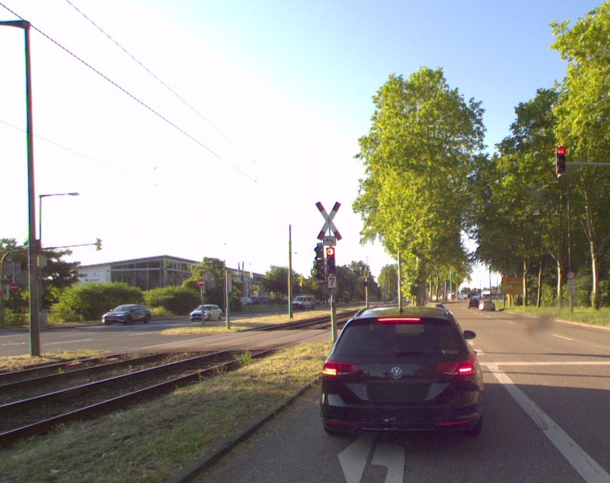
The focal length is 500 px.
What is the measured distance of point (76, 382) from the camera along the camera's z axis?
1189 cm

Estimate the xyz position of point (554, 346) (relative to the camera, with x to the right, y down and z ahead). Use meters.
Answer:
(7.75, 3.17, 13.90)

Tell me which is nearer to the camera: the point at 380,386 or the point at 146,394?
the point at 380,386

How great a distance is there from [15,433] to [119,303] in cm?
4912

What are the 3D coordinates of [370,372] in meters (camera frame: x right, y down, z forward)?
(0.67, 1.27, 4.80)

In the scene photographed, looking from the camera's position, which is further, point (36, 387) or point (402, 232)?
point (402, 232)

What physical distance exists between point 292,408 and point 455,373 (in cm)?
315

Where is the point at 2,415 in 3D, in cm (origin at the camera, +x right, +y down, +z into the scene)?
(-436, 262, 841)

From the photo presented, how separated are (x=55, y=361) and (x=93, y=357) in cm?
121

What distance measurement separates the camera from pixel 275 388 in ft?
26.4

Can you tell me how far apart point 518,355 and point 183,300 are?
195 feet

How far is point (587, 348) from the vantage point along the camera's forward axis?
13.3 metres

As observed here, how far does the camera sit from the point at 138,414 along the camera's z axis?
682cm

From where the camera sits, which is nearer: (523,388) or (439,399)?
(439,399)

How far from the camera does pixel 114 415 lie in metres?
6.97

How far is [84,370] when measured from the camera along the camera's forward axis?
13.2 meters

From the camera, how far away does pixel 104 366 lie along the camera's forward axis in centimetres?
1383

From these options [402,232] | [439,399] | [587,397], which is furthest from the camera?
[402,232]

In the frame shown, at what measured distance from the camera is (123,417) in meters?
6.62

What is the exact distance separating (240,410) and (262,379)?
8.17ft

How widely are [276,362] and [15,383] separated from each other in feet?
18.8

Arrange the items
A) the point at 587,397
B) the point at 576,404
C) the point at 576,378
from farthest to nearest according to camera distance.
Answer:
the point at 576,378, the point at 587,397, the point at 576,404

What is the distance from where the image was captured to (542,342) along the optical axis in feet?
51.5
